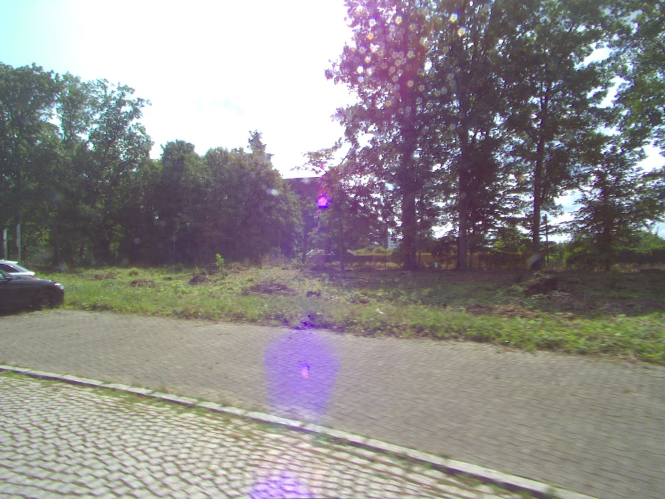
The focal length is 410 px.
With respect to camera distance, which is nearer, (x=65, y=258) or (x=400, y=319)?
(x=400, y=319)

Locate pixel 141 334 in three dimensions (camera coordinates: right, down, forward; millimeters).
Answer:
(-3962, 1697, 8194)

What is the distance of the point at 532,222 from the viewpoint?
34.2m

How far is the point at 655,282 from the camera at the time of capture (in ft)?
87.2

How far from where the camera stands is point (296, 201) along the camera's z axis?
77.5 metres

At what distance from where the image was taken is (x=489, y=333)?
308 inches

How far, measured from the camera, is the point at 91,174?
49595mm

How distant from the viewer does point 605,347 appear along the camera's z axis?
6.91 meters

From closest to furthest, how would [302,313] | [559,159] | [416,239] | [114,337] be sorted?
1. [114,337]
2. [302,313]
3. [559,159]
4. [416,239]

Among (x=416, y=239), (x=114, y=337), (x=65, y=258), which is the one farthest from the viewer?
(x=65, y=258)

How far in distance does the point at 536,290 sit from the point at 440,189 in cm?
2178

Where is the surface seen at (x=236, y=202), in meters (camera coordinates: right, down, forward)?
(-12.25, -5.74, 51.17)

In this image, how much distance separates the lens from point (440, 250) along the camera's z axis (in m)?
40.1

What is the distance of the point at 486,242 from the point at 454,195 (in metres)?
8.95

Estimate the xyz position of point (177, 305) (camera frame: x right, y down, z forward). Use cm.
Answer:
(-451, 155, 1157)

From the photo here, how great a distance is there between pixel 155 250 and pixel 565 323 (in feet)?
190

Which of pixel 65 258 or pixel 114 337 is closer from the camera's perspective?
pixel 114 337

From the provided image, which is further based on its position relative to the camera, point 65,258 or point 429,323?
point 65,258

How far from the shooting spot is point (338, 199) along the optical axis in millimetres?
44051

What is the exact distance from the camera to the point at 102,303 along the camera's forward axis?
12268 millimetres

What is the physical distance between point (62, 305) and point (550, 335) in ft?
42.3

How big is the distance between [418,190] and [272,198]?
105 feet

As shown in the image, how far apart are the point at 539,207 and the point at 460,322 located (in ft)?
101
